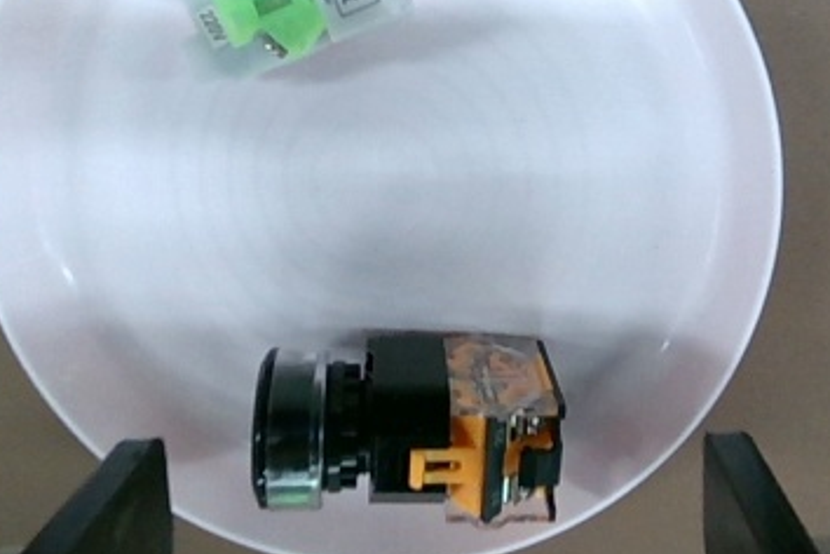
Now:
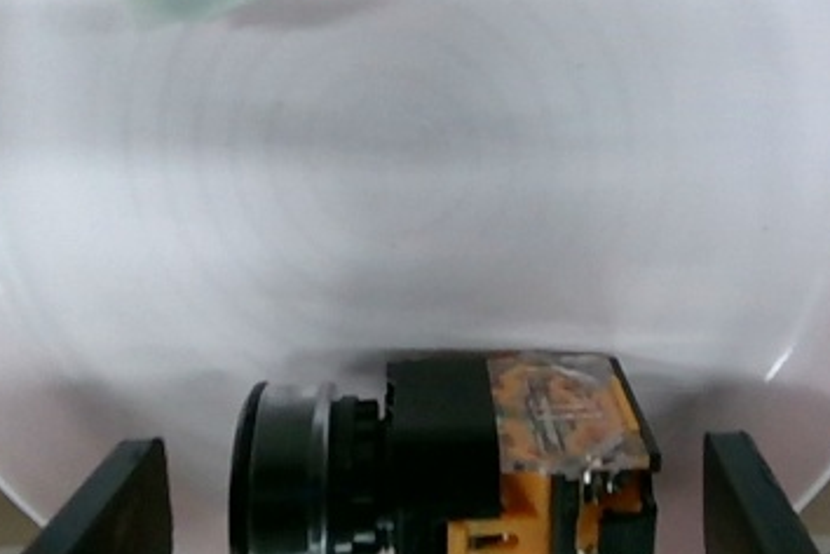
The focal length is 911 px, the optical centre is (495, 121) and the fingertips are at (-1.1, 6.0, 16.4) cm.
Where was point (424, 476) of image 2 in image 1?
[395, 417]
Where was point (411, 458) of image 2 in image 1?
[385, 404]
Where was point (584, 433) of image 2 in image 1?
[513, 391]
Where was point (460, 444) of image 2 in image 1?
[422, 396]
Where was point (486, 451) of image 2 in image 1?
[441, 401]
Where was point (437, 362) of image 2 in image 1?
[405, 339]
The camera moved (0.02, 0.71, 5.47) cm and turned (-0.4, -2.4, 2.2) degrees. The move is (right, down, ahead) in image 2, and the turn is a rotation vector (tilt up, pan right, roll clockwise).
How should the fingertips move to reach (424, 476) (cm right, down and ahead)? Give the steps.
Match in image 1: (395, 417)
Lens distortion: small
Corrected for the turn = (395, 417) rotated by (0.4, 2.4, -2.2) degrees = (445, 412)
Parallax in y = 412 - 476 = -64 px
Pixels from centre = 412 - 121 = 291 px
Depth = (focal length * move down - pixels from centre * move ahead) / parallax = (911 * 0.71 - 291 * 5.47) / (-64) = (646.81 - 1591.77) / (-64) = -944.96 / (-64) = 14.8 cm
Right of the camera = (x - centre x) * depth / focal length = (424 - 495) * 14.8 / 911 = -1.2 cm
Down from the camera = (y - centre y) * depth / focal length = (476 - 121) * 14.8 / 911 = 5.8 cm
From the fingertips = (right, down, depth) - fingertips = (-1.2, 5.8, 14.8) - (-1.1, 6.0, 16.4) = (-0.1, -0.2, -1.6) cm
Between the fingers? yes
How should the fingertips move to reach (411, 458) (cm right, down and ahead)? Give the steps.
Match in image 1: (385, 404)
Lens distortion: small
Corrected for the turn = (385, 404) rotated by (0.4, 2.4, -2.2) degrees = (434, 399)
Parallax in y = 399 - 458 = -59 px
Pixels from centre = 399 - 121 = 278 px
Depth = (focal length * move down - pixels from centre * move ahead) / parallax = (911 * 0.71 - 278 * 5.47) / (-59) = (646.81 - 1520.66) / (-59) = -873.85 / (-59) = 14.8 cm
Right of the camera = (x - centre x) * depth / focal length = (411 - 495) * 14.8 / 911 = -1.4 cm
Down from the camera = (y - centre y) * depth / focal length = (458 - 121) * 14.8 / 911 = 5.5 cm
From the fingertips = (right, down, depth) - fingertips = (-1.4, 5.5, 14.8) - (-1.1, 6.0, 16.4) = (-0.3, -0.5, -1.6) cm
Between the fingers? yes
